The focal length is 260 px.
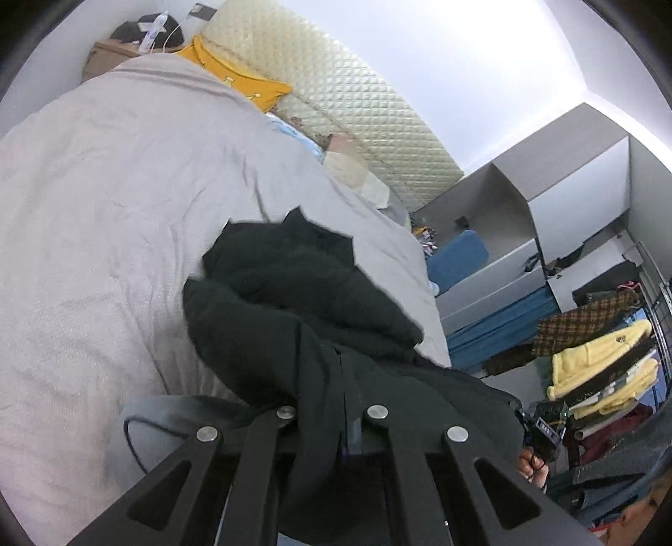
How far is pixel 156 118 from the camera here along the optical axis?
0.48 m

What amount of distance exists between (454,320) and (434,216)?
0.93 m

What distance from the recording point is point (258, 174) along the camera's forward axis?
69.3cm

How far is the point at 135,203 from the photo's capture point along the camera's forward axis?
38.5cm

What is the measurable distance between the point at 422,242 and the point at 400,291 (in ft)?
3.13

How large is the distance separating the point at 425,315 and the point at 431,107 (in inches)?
46.52

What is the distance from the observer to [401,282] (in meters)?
1.05

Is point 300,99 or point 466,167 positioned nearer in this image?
point 300,99

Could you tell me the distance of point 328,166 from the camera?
109.9 cm

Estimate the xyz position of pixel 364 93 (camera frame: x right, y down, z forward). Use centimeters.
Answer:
(16.0, -103.7, 103.8)

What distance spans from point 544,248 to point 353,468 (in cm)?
194.3

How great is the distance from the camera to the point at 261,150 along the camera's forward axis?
763 mm

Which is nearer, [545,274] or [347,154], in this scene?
[347,154]

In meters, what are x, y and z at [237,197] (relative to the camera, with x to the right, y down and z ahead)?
(-0.250, -0.248, 0.602)

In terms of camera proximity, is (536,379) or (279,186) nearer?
(279,186)

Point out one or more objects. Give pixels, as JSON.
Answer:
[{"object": "grey bed", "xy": [105, 210]}, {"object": "coat", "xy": [303, 303]}]

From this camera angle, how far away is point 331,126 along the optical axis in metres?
1.18

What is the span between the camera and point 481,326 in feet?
6.86
